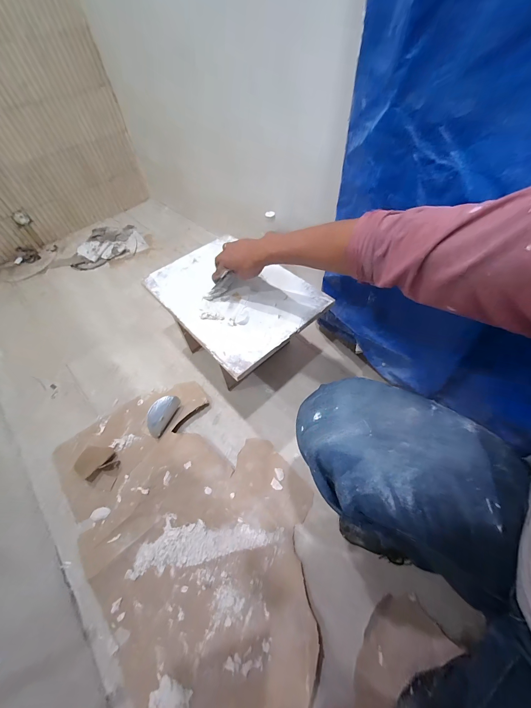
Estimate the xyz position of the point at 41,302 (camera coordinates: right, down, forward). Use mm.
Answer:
(-876, -203, 1039)

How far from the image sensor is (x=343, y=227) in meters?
0.390

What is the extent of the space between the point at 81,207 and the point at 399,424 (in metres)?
1.693

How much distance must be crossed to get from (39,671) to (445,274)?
77.3 centimetres

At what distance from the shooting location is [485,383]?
496 millimetres

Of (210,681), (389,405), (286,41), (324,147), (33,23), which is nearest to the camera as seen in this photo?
(389,405)

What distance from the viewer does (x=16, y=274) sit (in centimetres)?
116.0

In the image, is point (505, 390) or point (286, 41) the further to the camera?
point (286, 41)

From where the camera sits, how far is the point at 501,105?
11.31 inches

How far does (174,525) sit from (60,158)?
154.9cm

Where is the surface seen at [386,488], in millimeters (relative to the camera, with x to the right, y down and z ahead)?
(122, 135, 268)

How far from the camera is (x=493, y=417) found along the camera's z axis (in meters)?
0.500

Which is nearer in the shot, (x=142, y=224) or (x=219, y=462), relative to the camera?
(x=219, y=462)

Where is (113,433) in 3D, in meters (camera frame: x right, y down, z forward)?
(-0.417, 0.216, 0.727)

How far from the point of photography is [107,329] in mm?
945

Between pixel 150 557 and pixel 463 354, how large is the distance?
757 mm

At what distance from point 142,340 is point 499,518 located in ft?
3.111

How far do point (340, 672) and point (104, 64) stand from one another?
2.017 m

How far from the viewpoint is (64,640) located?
1.517 feet

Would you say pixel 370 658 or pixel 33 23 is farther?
pixel 33 23

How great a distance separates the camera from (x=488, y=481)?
0.958ft

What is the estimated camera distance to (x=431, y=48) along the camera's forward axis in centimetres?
30.2

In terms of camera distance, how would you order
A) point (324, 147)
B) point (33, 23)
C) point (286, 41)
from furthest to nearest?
point (33, 23)
point (324, 147)
point (286, 41)
